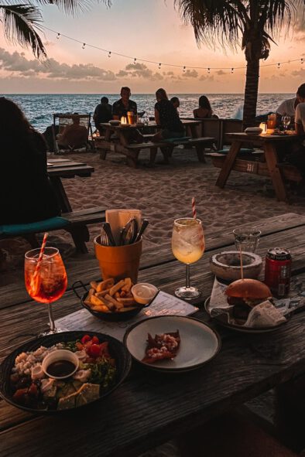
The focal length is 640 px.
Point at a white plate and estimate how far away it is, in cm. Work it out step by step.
Location: (189, 346)
Edge pixels: (124, 337), (220, 346)
Size in the image = √((220 - 124)² + (346 - 337)²) = 96 px
Physical size ≈ 20.9 cm
Depth = focal length × physical size / size in the image = 640 × 20.9 / 96 = 139.3 cm
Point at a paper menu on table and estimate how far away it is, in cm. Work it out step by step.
Location: (120, 327)
Edge pixels: (56, 325), (197, 308)
Size in the image = √((197 - 56)² + (325 - 308)²) = 142 px
Physical size ≈ 33.4 cm
Depth = focal length × physical size / size in the image = 640 × 33.4 / 142 = 150.5 cm
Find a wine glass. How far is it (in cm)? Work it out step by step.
Location: (46, 280)
Edge pixels: (39, 248), (53, 333)
Size in the image = √((53 - 39)² + (333 - 248)²) = 86 px
Physical size ≈ 19.0 cm
Depth = focal length × physical size / size in the image = 640 × 19.0 / 86 = 141.4 cm
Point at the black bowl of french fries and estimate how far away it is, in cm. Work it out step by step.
Location: (110, 299)
Edge pixels: (73, 291), (146, 307)
Size in the image = √((146 - 73)² + (307 - 291)²) = 75 px
Physical size ≈ 17.2 cm
Depth = focal length × physical size / size in the image = 640 × 17.2 / 75 = 146.8 cm
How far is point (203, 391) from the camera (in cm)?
124.7
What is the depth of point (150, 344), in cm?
136.4
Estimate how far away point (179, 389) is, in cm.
125.6
